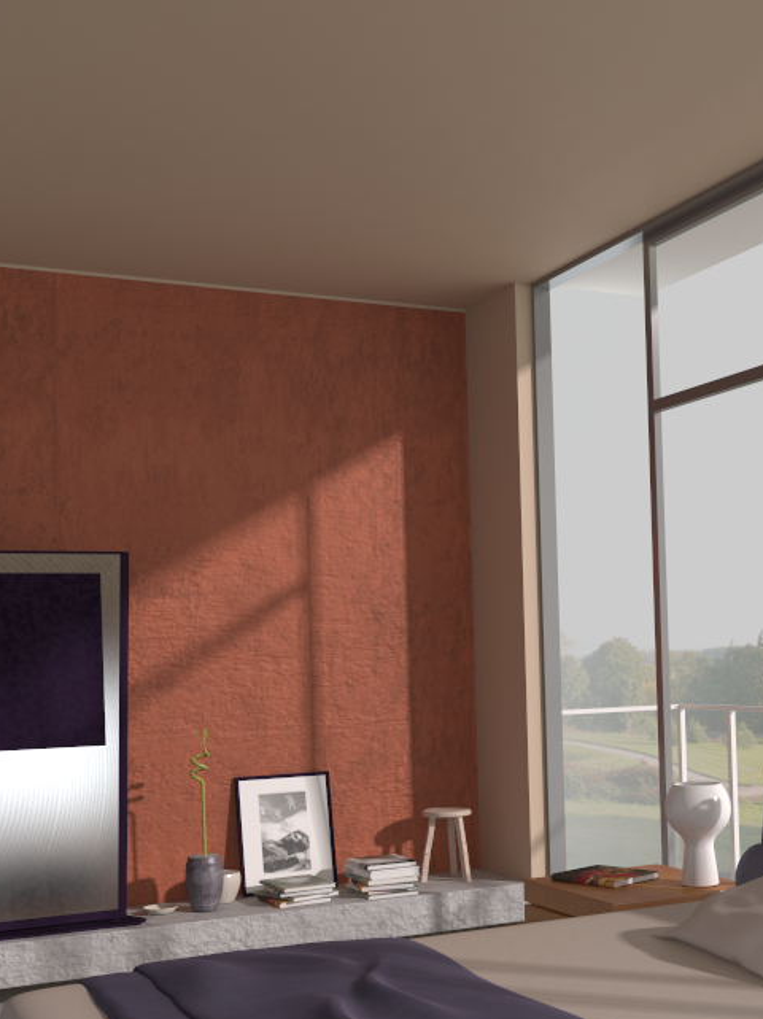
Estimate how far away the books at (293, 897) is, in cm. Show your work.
Edges: (260, 900), (336, 893)
True span ≈ 34.8 cm
Span in the image = √((336 - 260)² + (900 - 893)²) = 76 px
Focal length ≈ 1410 px
Distance = focal length · true span / span in the image = 1410 · 34.8 / 76 = 645.6 cm
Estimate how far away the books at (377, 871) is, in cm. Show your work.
Edges: (345, 871), (419, 868)
True span ≈ 34.5 cm
Span in the image = √((419 - 345)² + (871 - 868)²) = 74 px
Distance = focal length · true span / span in the image = 1410 · 34.5 / 74 = 657.4 cm
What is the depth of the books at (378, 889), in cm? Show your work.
Edges: (351, 890), (418, 890)
True span ≈ 31.1 cm
Span in the image = 418 - 351 = 67 px
Distance = focal length · true span / span in the image = 1410 · 31.1 / 67 = 654.5 cm
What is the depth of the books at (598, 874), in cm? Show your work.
Edges: (554, 873), (652, 880)
True span ≈ 34.3 cm
Span in the image = √((652 - 554)² + (880 - 873)²) = 98 px
Distance = focal length · true span / span in the image = 1410 · 34.3 / 98 = 493.5 cm
